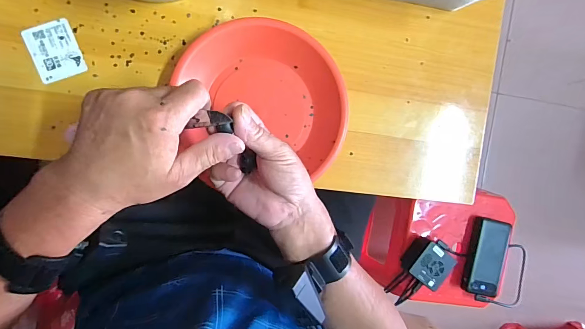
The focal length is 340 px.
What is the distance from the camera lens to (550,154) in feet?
3.54

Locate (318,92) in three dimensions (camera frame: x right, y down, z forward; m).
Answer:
(0.030, -0.084, 0.398)

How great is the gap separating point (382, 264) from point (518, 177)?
0.78m

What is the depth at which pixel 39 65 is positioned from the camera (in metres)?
0.37

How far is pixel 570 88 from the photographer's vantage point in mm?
993

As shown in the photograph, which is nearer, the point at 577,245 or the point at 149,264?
the point at 149,264

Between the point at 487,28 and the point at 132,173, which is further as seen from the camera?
the point at 487,28

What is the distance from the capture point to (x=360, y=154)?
1.383ft

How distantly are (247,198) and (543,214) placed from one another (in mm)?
1209

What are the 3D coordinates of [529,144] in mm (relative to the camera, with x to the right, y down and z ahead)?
(809, -66, 1142)

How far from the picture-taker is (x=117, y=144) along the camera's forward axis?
25.3 cm

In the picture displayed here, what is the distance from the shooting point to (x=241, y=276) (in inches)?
15.33

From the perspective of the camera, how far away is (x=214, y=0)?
1.275 feet

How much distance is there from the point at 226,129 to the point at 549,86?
3.808ft

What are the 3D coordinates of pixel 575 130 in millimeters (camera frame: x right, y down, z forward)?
(848, -101, 1003)

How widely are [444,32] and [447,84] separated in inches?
2.47

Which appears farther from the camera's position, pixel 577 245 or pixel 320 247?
pixel 577 245

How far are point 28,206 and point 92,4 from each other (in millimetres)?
240

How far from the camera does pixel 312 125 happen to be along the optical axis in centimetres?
40.7

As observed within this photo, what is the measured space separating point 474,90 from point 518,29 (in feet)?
3.01

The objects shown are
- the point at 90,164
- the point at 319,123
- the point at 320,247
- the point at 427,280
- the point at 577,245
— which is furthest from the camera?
the point at 577,245

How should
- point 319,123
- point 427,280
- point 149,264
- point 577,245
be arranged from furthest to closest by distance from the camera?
1. point 577,245
2. point 427,280
3. point 149,264
4. point 319,123

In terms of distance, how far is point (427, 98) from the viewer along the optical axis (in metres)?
0.43
